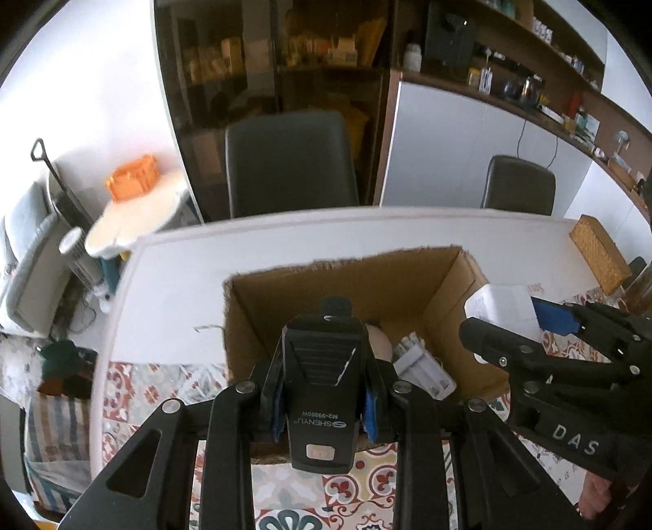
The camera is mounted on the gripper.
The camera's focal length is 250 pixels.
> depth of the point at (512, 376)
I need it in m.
I'd say 0.080 m.
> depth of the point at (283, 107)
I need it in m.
I'd say 0.810 m.
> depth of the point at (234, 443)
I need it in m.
I'd say 0.053 m.
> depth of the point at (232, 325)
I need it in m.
I'd say 0.184 m.
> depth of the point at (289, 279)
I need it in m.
I'd say 0.214 m.
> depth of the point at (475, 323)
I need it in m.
I'd say 0.113 m.
